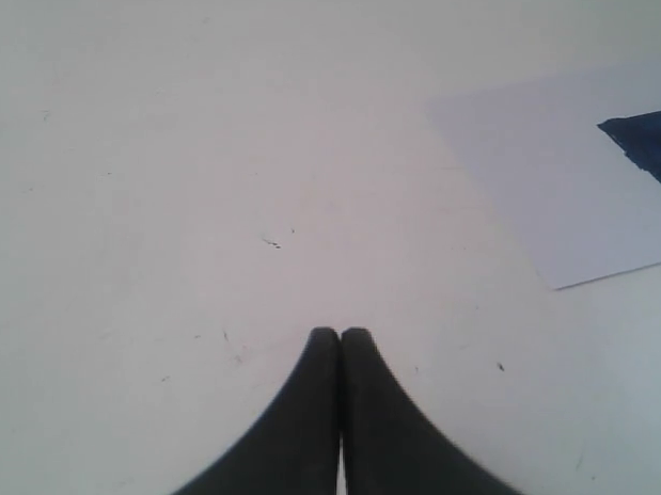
Where along the depth axis is the square at (x=649, y=143), counting from the camera in mm? -> 381
Where along the depth axis is the paper at (x=549, y=175), counting from the camera in mm? -> 361
Where along the depth axis is the spot at (x=415, y=365), counting from the camera in mm? -> 261
Where along the depth axis is the spot at (x=54, y=89), counting from the camera in mm? -> 481
Where along the depth axis is the spot at (x=488, y=173), counting from the camera in mm? -> 365
Where along the depth axis is the spot at (x=510, y=56), counting from the camera in mm? -> 495
Which object, the spot at (x=88, y=83) or the spot at (x=28, y=452), has more distance to the camera? -> spot at (x=88, y=83)
What's the distance from my viewpoint to the spot at (x=554, y=225) in mm? -> 326
